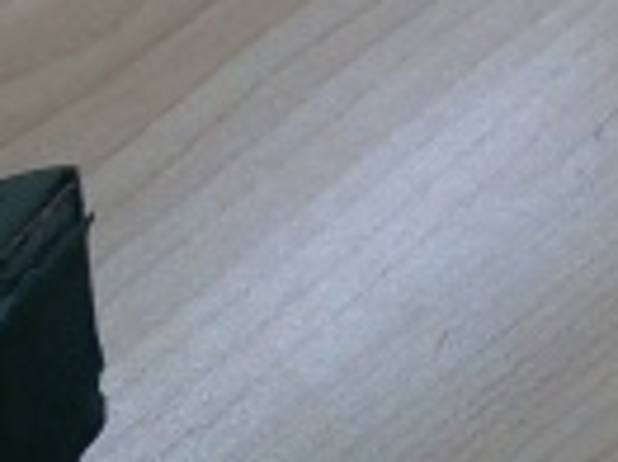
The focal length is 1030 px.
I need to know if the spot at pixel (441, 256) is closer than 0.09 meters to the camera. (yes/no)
no
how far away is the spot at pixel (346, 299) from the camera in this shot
0.163 meters
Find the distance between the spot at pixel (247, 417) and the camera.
0.153 meters
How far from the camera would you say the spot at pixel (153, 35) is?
0.184 meters
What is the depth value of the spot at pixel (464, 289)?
0.164 meters
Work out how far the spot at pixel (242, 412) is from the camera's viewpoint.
0.153 meters
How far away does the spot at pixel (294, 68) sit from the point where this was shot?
0.182 meters
